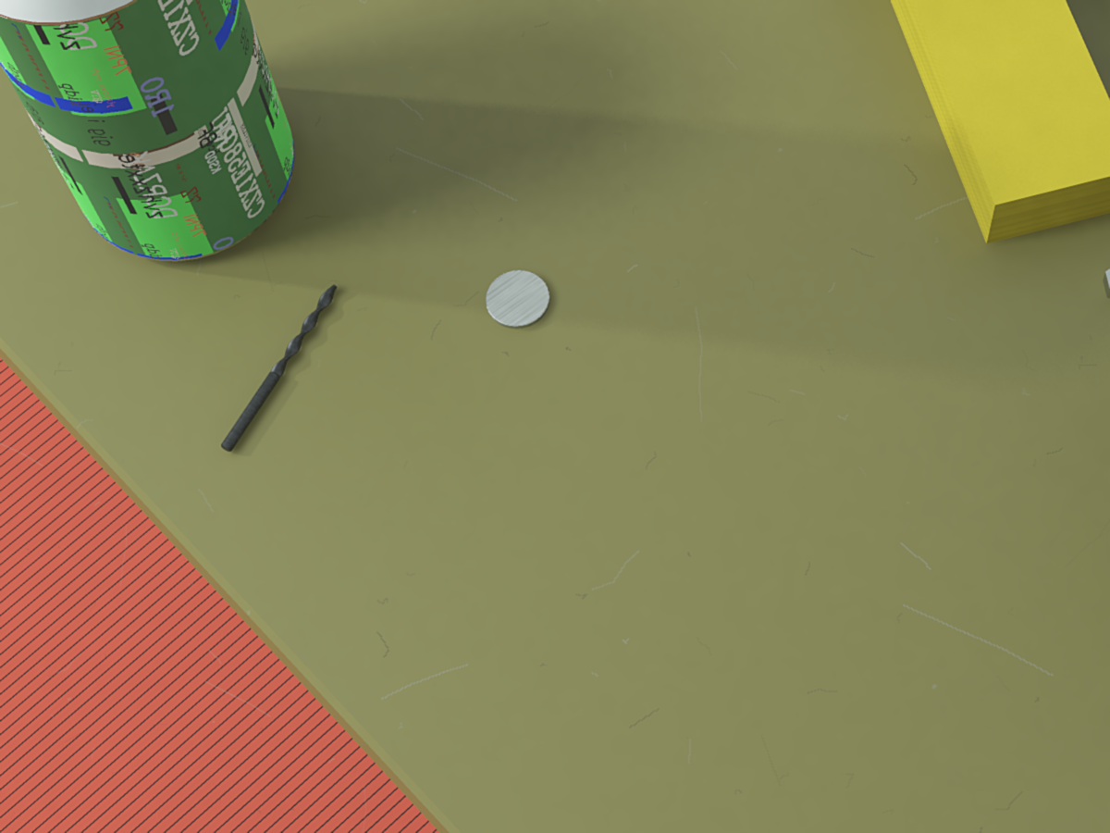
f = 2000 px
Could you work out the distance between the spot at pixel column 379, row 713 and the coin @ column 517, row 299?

126 mm.

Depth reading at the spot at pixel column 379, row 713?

522 mm.

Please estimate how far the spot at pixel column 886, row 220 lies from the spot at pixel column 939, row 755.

158 mm.

